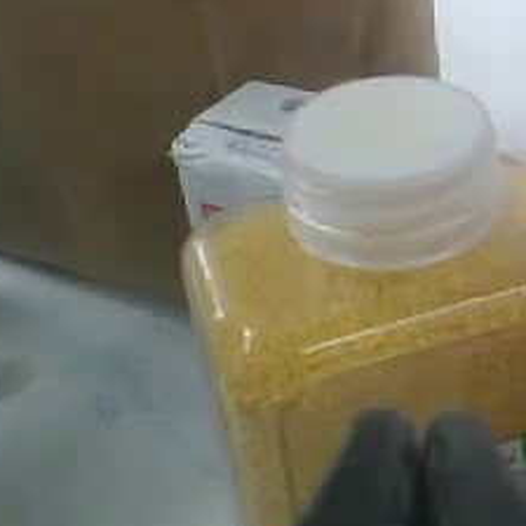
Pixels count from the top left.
The physical width of the white cap at x=393, y=158 comes out to 3.9 centimeters.
The distance between the lens and the white cap at x=393, y=158 is 20.7 centimeters.
Measured point to point, the white cap at x=393, y=158 and the bottle at x=428, y=278 are 2.3 centimeters apart.
